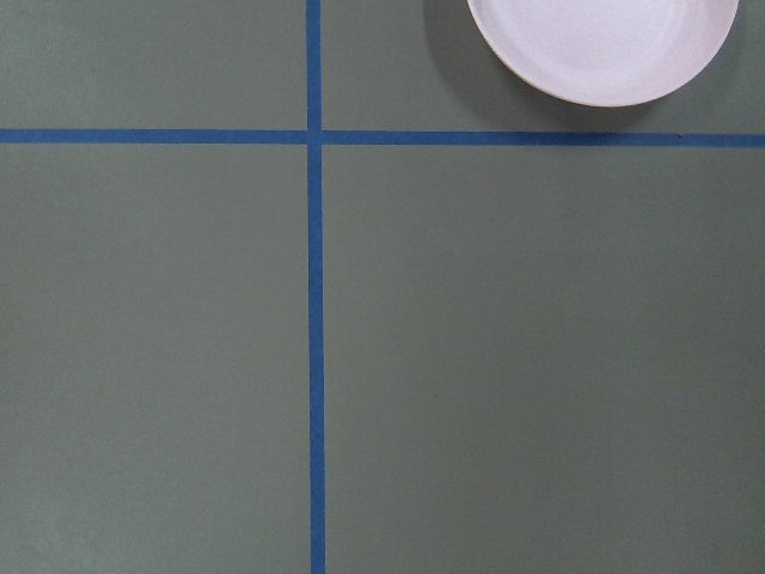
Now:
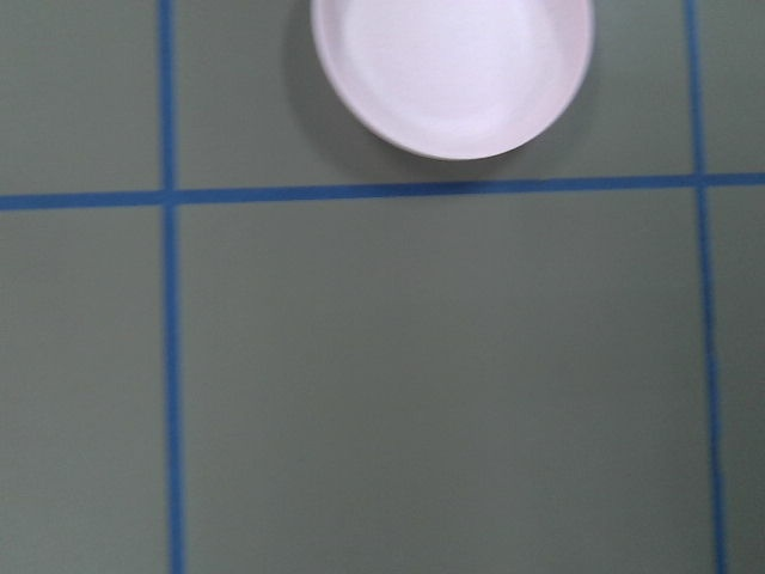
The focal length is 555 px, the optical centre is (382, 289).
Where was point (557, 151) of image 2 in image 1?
[698, 105]
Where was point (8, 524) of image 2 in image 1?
[153, 437]
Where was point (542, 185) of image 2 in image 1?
[680, 140]
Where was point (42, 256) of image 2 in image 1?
[196, 188]
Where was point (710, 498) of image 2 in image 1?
out of view
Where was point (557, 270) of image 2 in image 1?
[693, 227]
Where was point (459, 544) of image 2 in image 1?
[579, 498]
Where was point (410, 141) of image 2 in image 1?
[553, 87]
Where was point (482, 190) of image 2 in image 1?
[618, 142]
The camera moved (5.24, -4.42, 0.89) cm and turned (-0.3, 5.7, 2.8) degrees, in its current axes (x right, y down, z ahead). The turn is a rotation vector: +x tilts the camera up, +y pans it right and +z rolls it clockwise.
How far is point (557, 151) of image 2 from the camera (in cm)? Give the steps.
Same point in image 1: (698, 105)
Lens distortion: small
Corrected for the turn = (698, 105) rotated by (0.3, -5.7, -2.8) degrees = (620, 98)
Shift in x = 620 - 557 = 63 px
Pixels from centre = 620 - 382 = 238 px
Depth = (focal length * move right - pixels from centre * move ahead) / shift = (555 * 5.24 - 238 * 0.89) / 63 = (2908.2 - 211.82) / 63 = 2696.38 / 63 = 42.8 cm
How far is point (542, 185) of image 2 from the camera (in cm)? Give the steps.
Same point in image 1: (680, 140)
Lens distortion: small
Corrected for the turn = (680, 140) rotated by (0.3, -5.7, -2.8) degrees = (605, 131)
Shift in x = 605 - 542 = 63 px
Pixels from centre = 605 - 382 = 223 px
Depth = (focal length * move right - pixels from centre * move ahead) / shift = (555 * 5.24 - 223 * 0.89) / 63 = (2908.2 - 198.47) / 63 = 2709.73 / 63 = 43.0 cm
